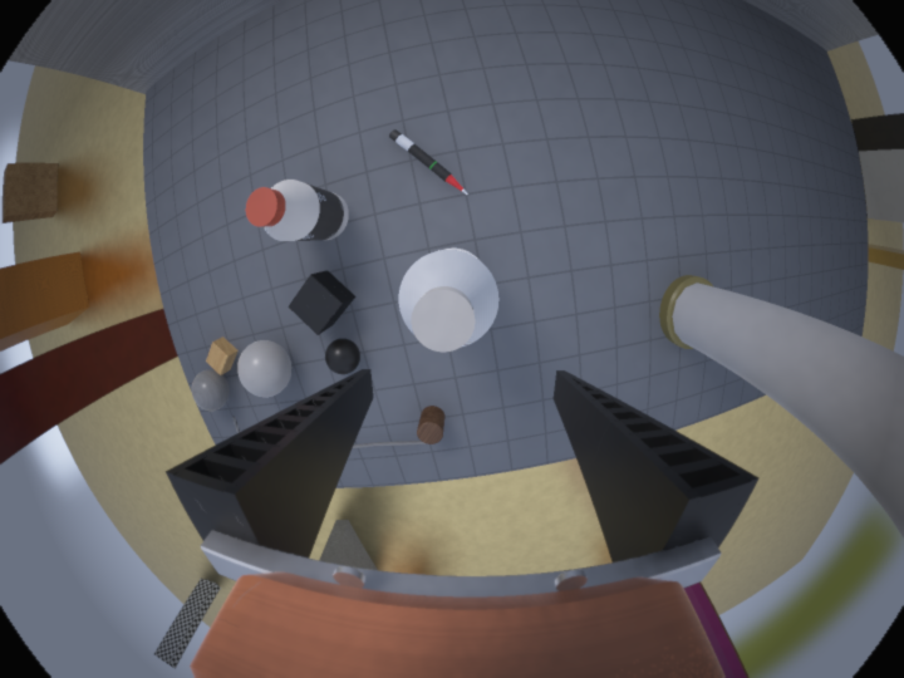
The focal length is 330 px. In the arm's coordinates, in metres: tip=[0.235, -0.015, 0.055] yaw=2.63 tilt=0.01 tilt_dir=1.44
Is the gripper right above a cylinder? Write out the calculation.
Cylinder: pixel (431, 425)
Spot straight below the gripper: (463, 339)
Error right in the image ≈ -0.034 m
Error up in the image ≈ -0.128 m
Image right, in the arm's axes = (cos(yaw), sin(yaw)) = (cos(2.63), sin(2.63)) = (-0.872, 0.490)
Image up, in the arm's axes = (-sin(yaw), cos(yaw)) = (-0.490, -0.872)
Move = error right × image right + error up × image up = -0.034 × (-0.872, 0.490) + (-0.128) × (-0.490, -0.872) = (0.092, 0.095) m
Target = tip + move = (0.235, -0.015) + (0.092, 0.095) = (0.327, 0.080) m
Length of the move = √(0.092² + 0.095²) = 0.132 m
Lined up (within 0.02 m)? 0.132 ≥ 0.02, so no
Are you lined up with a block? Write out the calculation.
Block: pixel (322, 301)
Spot straight below the gripper: (463, 339)
Error right in the image ≈ -0.138 m
Error up in the image ≈ 0.006 m
Image right, in the arm's axes = (cos(yaw), sin(yaw)) = (cos(2.63), sin(2.63)) = (-0.872, 0.490)
Image up, in the arm's axes = (-sin(yaw), cos(yaw)) = (-0.490, -0.872)
Move = error right × image right + error up × image up = -0.138 × (-0.872, 0.490) + 0.006 × (-0.490, -0.872) = (0.117, -0.073) m
Target = tip + move = (0.235, -0.015) + (0.117, -0.073) = (0.352, -0.088) m
Length of the move = √(0.117² + (-0.073)²) = 0.138 m
Lined up (within 0.02 m)? 0.138 ≥ 0.02, so no
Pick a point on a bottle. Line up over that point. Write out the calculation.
Bottle: pixel (446, 306)
Spot straight below the gripper: (463, 339)
Error right in the image ≈ -0.008 m
Error up in the image ≈ 0.028 m
Image right, in the arm's axes = (cos(yaw), sin(yaw)) = (cos(2.63), sin(2.63)) = (-0.872, 0.490)
Image up, in the arm's axes = (-sin(yaw), cos(yaw)) = (-0.490, -0.872)
Move = error right × image right + error up × image up = -0.008 × (-0.872, 0.490) + 0.028 × (-0.490, -0.872) = (-0.007, -0.028) m
Target = tip + move = (0.235, -0.015) + (-0.007, -0.028) = (0.228, -0.043) m
Length of the move = √((-0.007)² + (-0.028)²) = 0.029 m
Already lined up (within 0.02 m)? 0.029 ≥ 0.02, so no
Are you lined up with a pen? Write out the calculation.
Pen: pixel (425, 158)
Spot straight below the gripper: (463, 339)
Error right in the image ≈ -0.037 m
Error up in the image ≈ 0.146 m
Image right, in the arm's axes = (cos(yaw), sin(yaw)) = (cos(2.63), sin(2.63)) = (-0.872, 0.490)
Image up, in the arm's axes = (-sin(yaw), cos(yaw)) = (-0.490, -0.872)
Move = error right × image right + error up × image up = -0.037 × (-0.872, 0.490) + 0.146 × (-0.490, -0.872) = (-0.039, -0.145) m
Target = tip + move = (0.235, -0.015) + (-0.039, -0.145) = (0.196, -0.160) m
Length of the move = √((-0.039)² + (-0.145)²) = 0.150 m
Lined up (within 0.02 m)? 0.150 ≥ 0.02, so no
